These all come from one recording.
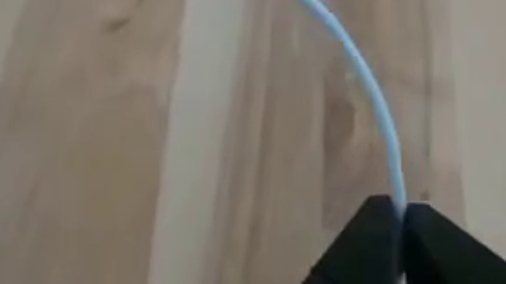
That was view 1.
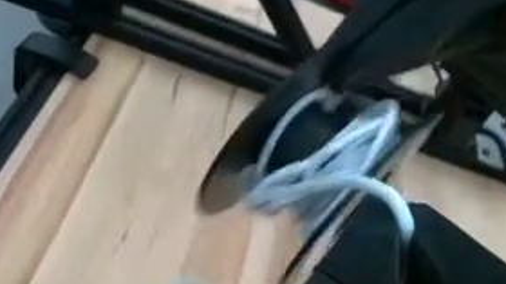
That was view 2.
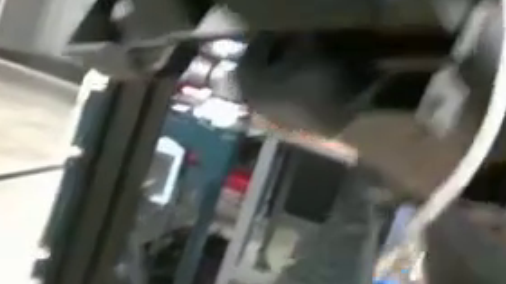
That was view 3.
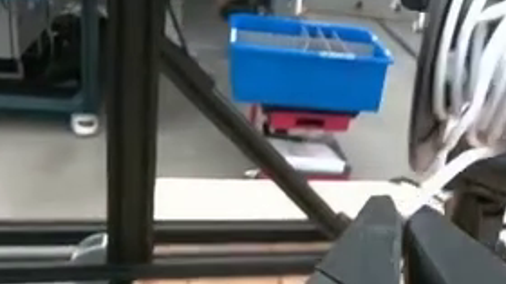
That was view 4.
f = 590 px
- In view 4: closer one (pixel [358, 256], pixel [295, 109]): pixel [358, 256]
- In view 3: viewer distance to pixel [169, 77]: 162 millimetres
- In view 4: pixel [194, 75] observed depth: 488 millimetres
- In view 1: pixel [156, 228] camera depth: 154 millimetres
